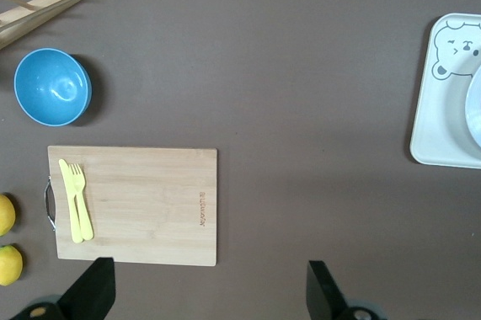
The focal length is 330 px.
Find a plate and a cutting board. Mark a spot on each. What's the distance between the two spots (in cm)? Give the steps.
Plate: pixel (480, 109), depth ≈ 58.8 cm
Cutting board: pixel (151, 195), depth ≈ 63.9 cm
Difference across the image ≈ 63.2 cm
Depth difference = 63.9 − 58.8 = 5.1 cm
Distance = √(difference across the image² + depth difference²) = √(63.2² + 5.1²) = 63.4 cm
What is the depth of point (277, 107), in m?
0.609
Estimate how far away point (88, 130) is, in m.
0.632
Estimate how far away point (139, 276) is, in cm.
68.3
